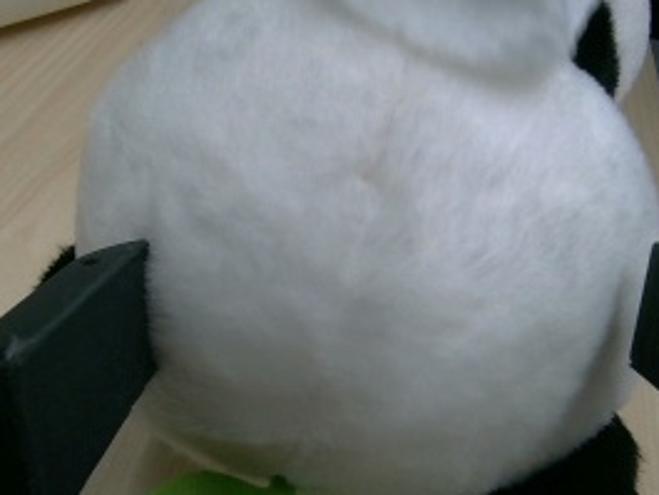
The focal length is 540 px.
camera to the spot at pixel x=287, y=70 distance pls
a: 9.2 centimetres b: 17.9 centimetres
a
Work out how far the spot at pixel x=235, y=143 is from the spot at pixel x=438, y=135.
a: 3.4 centimetres b: 6.5 centimetres c: 1.8 centimetres
a
Estimate the distance from the camera to the spot at pixel x=476, y=237.
a: 8.0 centimetres b: 4.1 centimetres
a
Estimate the camera's range to the spot at pixel x=501, y=446.
a: 15.6 centimetres b: 8.2 centimetres
b
Report the depth value at the spot at pixel x=267, y=103.
a: 8.8 centimetres b: 4.0 centimetres c: 19.1 centimetres
a
